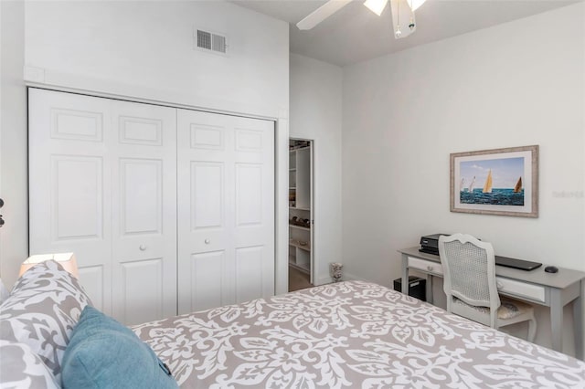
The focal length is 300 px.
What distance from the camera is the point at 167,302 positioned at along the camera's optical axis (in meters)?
2.44

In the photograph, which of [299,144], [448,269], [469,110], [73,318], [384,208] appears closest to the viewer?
[73,318]

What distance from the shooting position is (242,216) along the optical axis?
2.82 m

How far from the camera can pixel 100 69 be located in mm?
2150

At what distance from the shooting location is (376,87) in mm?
3857

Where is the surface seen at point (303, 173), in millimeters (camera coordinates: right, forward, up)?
(173, 4938, 353)

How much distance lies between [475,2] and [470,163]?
1.42m

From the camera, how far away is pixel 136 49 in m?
2.28

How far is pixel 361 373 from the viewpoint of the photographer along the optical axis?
1.12 m

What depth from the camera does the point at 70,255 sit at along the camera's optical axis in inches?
64.7

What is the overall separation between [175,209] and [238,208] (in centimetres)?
56

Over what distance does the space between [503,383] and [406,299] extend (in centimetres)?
81

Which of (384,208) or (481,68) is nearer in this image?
(481,68)

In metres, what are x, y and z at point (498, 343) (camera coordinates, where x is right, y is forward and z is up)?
(0.90, 1.31, -0.65)

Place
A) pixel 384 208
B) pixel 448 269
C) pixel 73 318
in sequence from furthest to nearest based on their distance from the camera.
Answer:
pixel 384 208 > pixel 448 269 > pixel 73 318

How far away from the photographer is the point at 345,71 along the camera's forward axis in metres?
4.25

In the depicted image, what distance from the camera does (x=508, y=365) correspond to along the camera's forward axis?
1.15 metres

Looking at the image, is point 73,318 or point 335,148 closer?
point 73,318

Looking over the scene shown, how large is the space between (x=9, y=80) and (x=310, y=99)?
10.0ft

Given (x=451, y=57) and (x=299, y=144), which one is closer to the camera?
(x=451, y=57)

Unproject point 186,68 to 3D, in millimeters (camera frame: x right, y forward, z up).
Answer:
(-876, 2471, 1034)

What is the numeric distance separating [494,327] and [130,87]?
327cm

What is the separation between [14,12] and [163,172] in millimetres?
1232
